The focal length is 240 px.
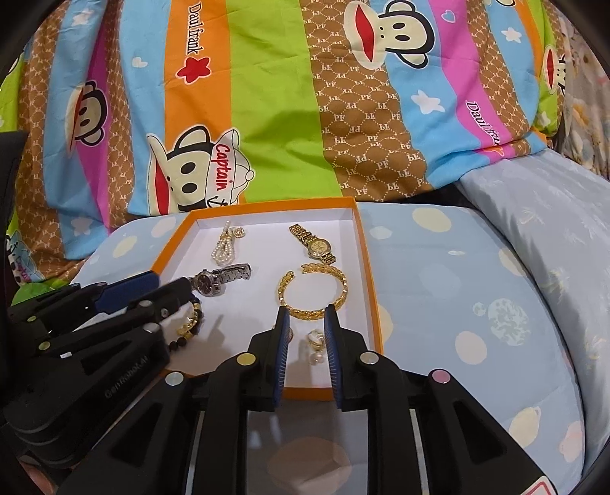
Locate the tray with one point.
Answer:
[376, 301]

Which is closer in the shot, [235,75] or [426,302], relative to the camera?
[426,302]

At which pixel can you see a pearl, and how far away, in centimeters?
(317, 344), 16.5 centimeters

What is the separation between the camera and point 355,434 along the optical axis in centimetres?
11.2

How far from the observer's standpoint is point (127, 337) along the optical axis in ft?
0.227

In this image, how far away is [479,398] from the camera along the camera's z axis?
0.354 feet

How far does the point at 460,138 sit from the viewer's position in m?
0.299

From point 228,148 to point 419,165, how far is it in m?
0.302

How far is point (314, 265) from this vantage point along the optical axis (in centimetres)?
21.8

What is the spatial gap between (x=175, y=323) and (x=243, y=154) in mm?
288

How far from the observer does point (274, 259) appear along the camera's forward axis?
23.7 cm

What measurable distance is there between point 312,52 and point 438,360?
469mm

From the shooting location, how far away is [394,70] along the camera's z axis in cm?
31.6

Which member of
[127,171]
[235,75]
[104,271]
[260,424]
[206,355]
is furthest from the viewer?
[127,171]

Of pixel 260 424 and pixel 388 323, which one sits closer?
pixel 260 424

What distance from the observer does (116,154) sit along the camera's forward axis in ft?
1.244

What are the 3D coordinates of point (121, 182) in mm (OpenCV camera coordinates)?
(-404, -160, 381)

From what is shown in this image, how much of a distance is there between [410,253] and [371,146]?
183 millimetres

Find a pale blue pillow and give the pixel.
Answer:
(552, 236)

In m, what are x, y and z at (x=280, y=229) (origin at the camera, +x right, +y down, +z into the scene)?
(-0.030, -0.032, 0.274)

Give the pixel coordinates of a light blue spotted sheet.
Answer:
[458,304]
